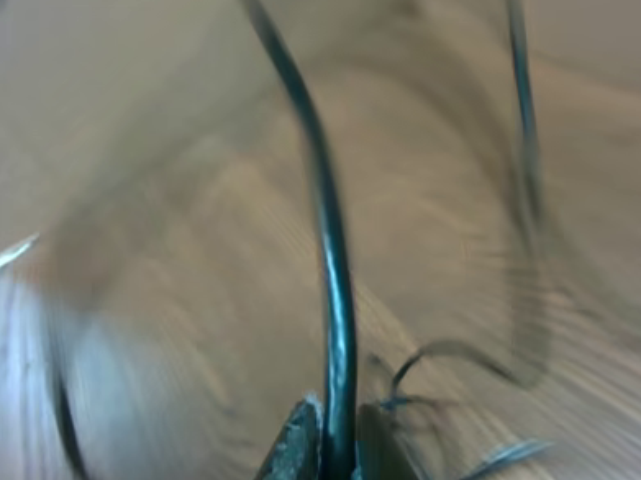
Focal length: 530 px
What's the distance to the spot at [541, 63] from the camera position? (Unit: cm) Return JSON.
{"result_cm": 66.7}
Who's farther from the camera here, the spot at [592, 336] or the spot at [246, 144]? Return JSON.
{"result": "spot at [246, 144]"}
Work out how far the spot at [628, 141] is from the camera's viewpoint. (Unit: cm) Return JSON.
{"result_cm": 52.8}
How far back from the lens is the spot at [330, 452]? (Unit: cm) Return JSON.
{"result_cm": 7.5}
Give me the range from the camera to the spot at [154, 346]. (Unit: cm) Return JSON.
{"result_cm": 57.6}
From this vantage point, how far off is the spot at [584, 385]? (Unit: cm) Return JSON.
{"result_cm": 38.6}
